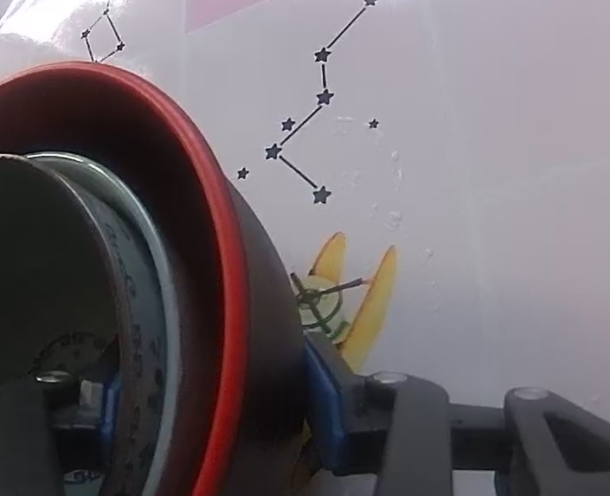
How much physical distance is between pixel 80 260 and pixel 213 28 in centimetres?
14.0

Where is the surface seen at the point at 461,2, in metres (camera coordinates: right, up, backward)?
(0.057, 0.085, -0.214)

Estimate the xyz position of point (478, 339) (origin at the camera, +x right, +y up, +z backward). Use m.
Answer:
(0.049, -0.026, -0.179)

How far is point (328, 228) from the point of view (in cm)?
21.2

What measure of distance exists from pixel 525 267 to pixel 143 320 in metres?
0.11

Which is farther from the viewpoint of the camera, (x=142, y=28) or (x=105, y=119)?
(x=142, y=28)

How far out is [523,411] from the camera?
0.293 feet

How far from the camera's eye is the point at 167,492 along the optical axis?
0.11m

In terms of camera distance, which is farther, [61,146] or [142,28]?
[142,28]

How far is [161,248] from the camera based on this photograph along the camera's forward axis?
0.413 feet

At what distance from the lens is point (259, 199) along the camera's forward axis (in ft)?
0.74

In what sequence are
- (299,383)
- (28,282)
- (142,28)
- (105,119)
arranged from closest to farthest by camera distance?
(299,383), (105,119), (28,282), (142,28)

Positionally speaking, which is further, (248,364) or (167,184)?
(167,184)

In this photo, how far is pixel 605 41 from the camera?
18.5 cm

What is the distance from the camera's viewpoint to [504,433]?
0.299 ft

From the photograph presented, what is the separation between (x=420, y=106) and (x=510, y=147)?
35mm

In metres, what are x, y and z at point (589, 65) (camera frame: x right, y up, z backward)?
(0.091, 0.055, -0.186)

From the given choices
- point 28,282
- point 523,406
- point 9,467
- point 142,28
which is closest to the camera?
point 9,467

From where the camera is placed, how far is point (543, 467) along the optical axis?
0.07m

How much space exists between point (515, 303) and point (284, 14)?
0.15m

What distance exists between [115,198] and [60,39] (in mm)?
223

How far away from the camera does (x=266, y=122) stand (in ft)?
0.78
